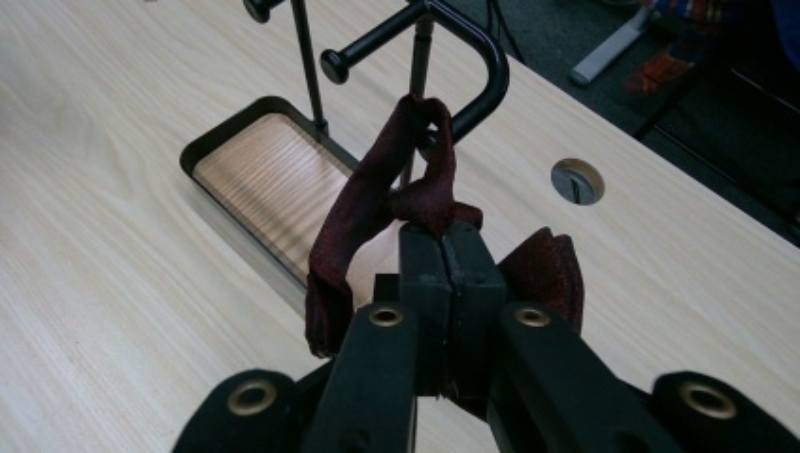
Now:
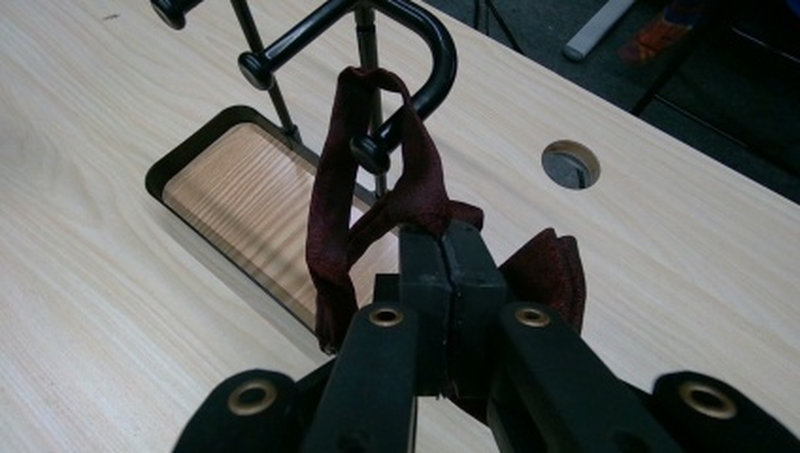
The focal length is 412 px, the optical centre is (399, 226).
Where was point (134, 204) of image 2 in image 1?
[164, 180]
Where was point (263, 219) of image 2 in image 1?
[287, 206]
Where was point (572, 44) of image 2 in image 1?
[578, 69]
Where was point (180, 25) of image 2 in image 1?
[264, 19]
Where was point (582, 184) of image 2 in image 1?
[585, 199]
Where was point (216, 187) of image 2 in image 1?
[244, 171]
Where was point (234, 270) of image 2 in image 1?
[258, 251]
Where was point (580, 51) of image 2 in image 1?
[585, 77]
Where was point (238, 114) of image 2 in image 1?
[271, 104]
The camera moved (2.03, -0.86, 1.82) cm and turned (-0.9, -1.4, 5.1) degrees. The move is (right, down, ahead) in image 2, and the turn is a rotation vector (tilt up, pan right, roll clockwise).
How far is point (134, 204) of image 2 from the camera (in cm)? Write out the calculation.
Match in image 1: (164, 180)
Lens distortion: small
Without the rotation = (164, 180) rotated by (0.9, 1.4, -5.1) degrees = (173, 195)
Shift in x = 173 - 134 = 39 px
Pixels from centre = 173 - 399 = -226 px
Depth = (focal length * move right - pixels from centre * move ahead) / shift = (412 * 2.03 - (-226) * 1.82) / 39 = (836.36 - (-411.32)) / 39 = 1247.68 / 39 = 32.0 cm
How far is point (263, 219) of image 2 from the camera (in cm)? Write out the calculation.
Match in image 1: (287, 206)
Lens distortion: small
Without the rotation = (287, 206) rotated by (0.9, 1.4, -5.1) degrees = (296, 209)
Shift in x = 296 - 263 = 33 px
Pixels from centre = 296 - 399 = -103 px
Depth = (focal length * move right - pixels from centre * move ahead) / shift = (412 * 2.03 - (-103) * 1.82) / 33 = (836.36 - (-187.46)) / 33 = 1023.82 / 33 = 31.0 cm
